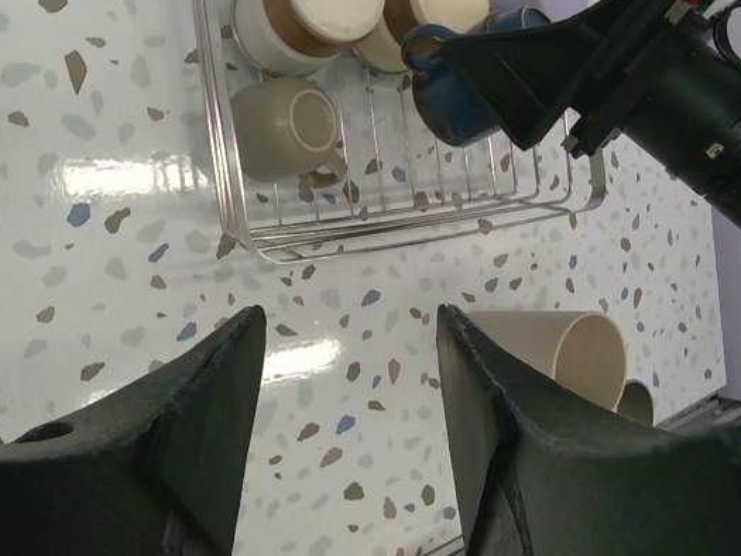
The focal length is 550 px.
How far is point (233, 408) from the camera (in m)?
0.109
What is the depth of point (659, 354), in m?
0.677
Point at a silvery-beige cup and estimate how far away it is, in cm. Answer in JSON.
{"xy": [284, 117], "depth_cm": 32.9}
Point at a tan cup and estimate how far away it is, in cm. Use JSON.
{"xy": [312, 4], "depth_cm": 30.9}
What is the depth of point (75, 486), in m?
0.052
